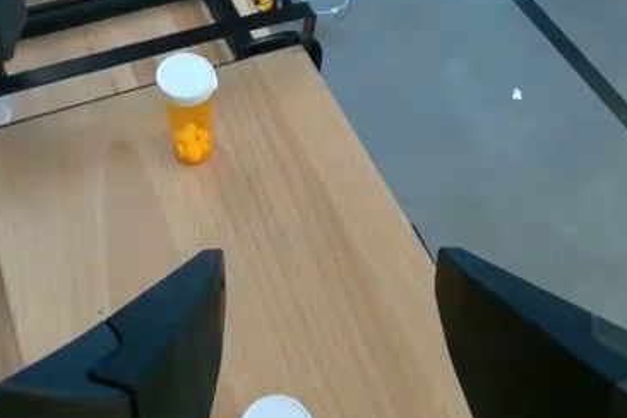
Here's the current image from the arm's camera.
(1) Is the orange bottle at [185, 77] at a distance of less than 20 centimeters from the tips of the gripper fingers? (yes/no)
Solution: Yes.
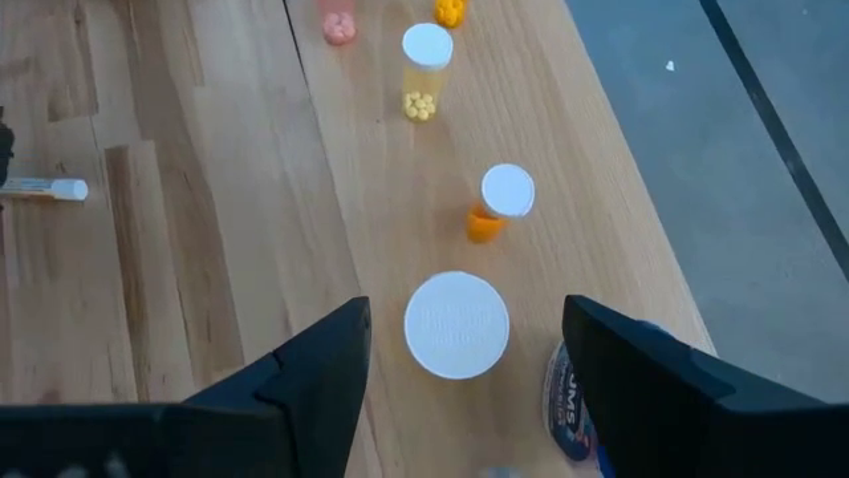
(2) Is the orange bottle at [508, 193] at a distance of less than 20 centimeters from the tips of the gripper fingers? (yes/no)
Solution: Yes.
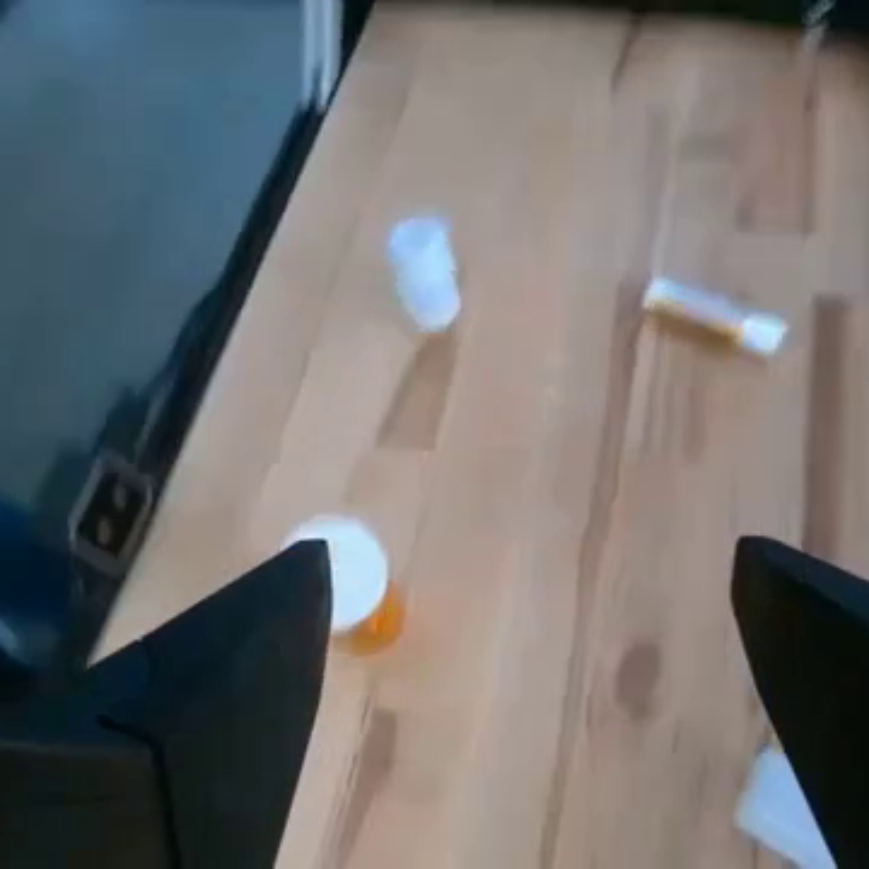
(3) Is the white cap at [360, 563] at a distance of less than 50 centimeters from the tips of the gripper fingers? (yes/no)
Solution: Yes.
